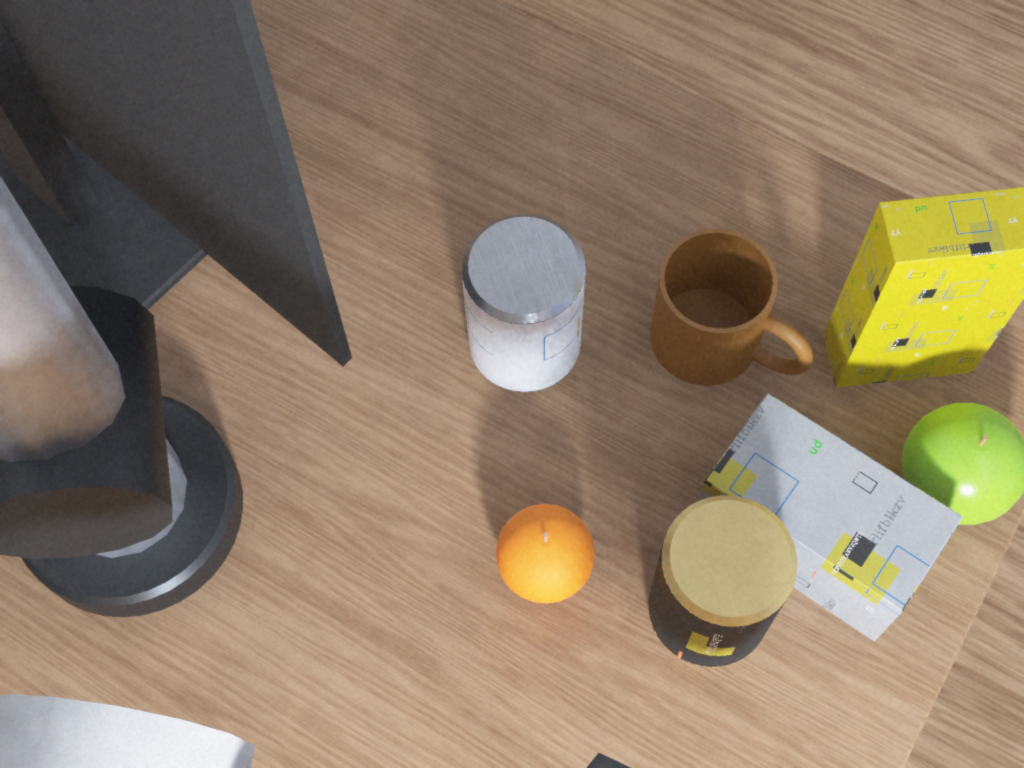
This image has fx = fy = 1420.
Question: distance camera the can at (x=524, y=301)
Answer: Roughly 83.7 cm.

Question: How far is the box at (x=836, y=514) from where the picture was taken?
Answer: Roughly 81.9 cm.

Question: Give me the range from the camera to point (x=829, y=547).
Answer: Roughly 81.1 cm.

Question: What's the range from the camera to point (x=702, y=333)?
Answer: Roughly 86.4 cm.

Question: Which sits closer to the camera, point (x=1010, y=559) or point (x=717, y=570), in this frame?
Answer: Point (x=717, y=570).

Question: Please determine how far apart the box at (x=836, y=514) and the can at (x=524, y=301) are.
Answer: Roughly 21.9 cm.

